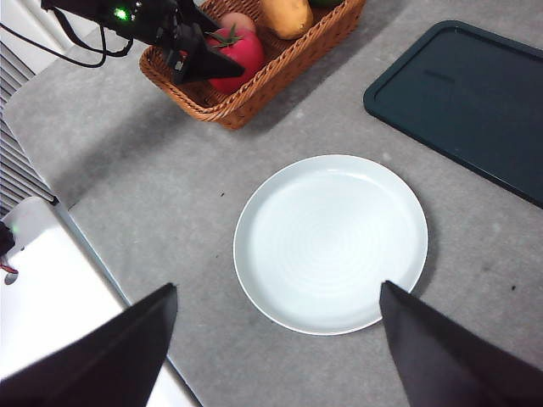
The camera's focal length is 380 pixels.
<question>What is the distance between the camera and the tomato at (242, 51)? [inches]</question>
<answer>18.3 inches</answer>
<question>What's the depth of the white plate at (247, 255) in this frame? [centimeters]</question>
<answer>38.6 centimeters</answer>
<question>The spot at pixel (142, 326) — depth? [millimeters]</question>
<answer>96 millimeters</answer>
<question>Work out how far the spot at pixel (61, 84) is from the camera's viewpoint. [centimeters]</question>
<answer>65.4 centimeters</answer>
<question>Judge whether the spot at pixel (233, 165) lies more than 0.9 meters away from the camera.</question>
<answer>No</answer>
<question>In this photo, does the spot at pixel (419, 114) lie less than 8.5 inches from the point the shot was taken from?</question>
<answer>No</answer>
